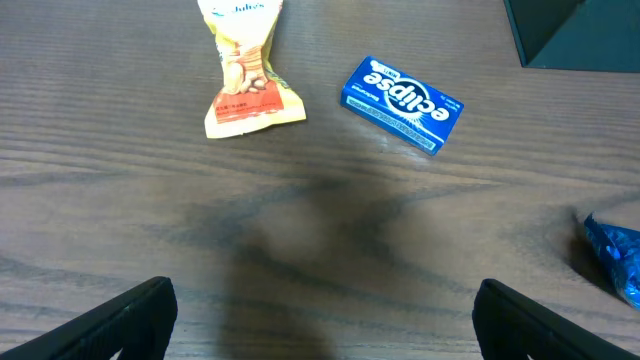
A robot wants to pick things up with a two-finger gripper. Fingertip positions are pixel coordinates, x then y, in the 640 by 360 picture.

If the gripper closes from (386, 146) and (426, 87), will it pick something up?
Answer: Yes

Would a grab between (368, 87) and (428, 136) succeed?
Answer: No

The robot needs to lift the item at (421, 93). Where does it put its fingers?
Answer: [[351, 144], [424, 74]]

